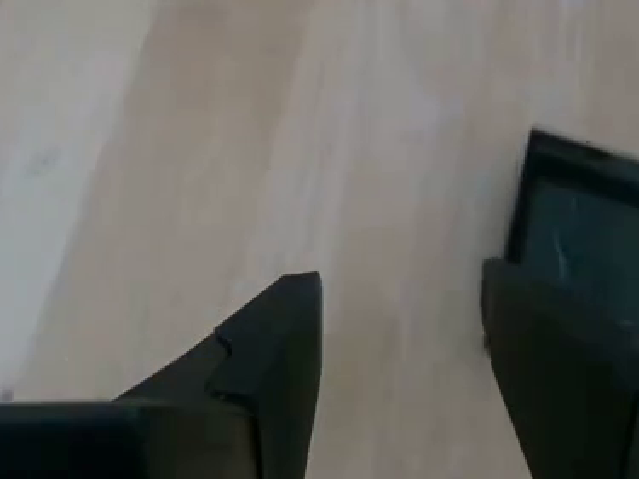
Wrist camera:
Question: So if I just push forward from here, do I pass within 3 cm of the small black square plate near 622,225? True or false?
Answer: False.

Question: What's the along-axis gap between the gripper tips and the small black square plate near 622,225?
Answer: 4.9 cm.

